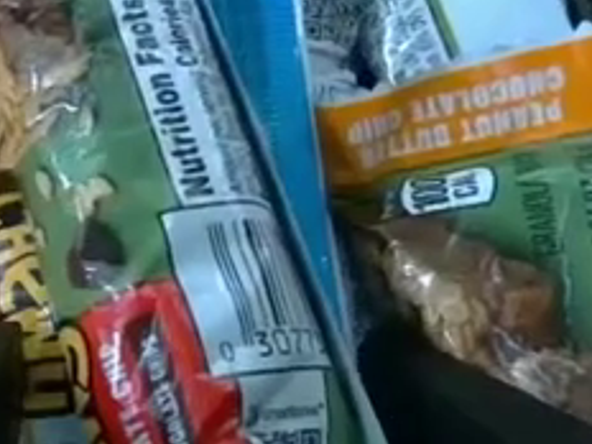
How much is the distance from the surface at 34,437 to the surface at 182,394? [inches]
It comes to 1.1 in.
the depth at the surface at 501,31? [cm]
Approximately 12.3 cm.
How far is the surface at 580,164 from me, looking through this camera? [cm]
About 10.9 cm from the camera.
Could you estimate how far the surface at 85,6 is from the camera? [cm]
About 10.0 cm.
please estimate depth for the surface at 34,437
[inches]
It's roughly 3.9 in from the lens.
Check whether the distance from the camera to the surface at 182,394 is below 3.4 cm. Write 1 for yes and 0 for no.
0
